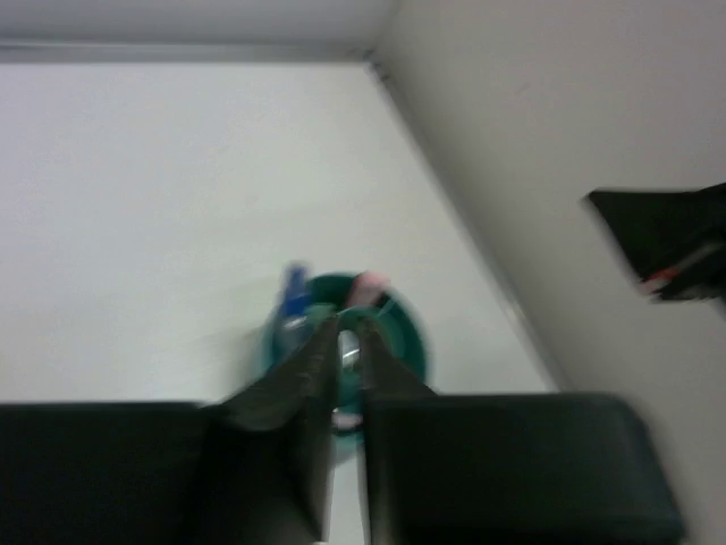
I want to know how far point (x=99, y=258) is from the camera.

Looks like 41.0 centimeters.

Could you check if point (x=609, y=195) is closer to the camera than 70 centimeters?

yep

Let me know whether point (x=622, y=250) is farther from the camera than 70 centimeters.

nope

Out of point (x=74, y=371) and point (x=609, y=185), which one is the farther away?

My answer is point (x=609, y=185).

